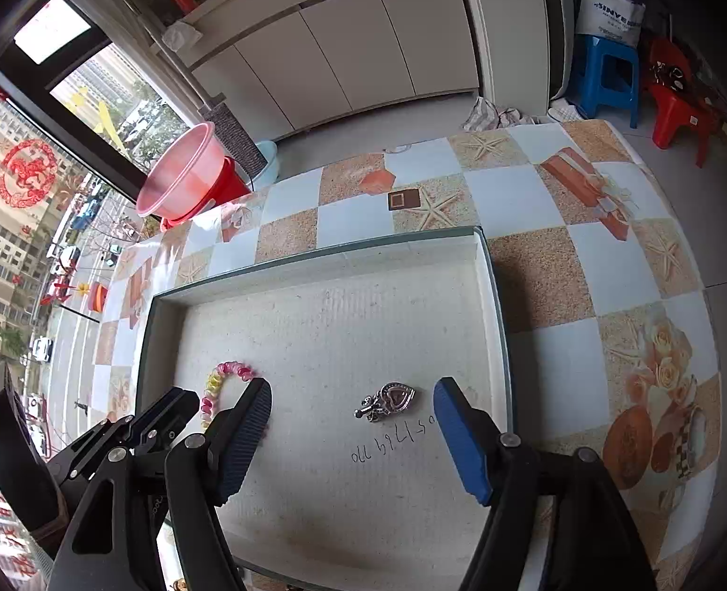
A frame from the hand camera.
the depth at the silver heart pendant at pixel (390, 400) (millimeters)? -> 157 mm.
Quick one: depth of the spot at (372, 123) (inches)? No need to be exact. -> Around 45 in.
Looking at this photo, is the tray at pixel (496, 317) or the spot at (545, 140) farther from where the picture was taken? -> I'd go with the spot at (545, 140).
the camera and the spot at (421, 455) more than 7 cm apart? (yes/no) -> yes
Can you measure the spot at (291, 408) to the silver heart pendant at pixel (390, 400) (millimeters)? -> That's roughly 69 mm.
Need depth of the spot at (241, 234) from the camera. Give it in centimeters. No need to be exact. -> It's 27 cm away.
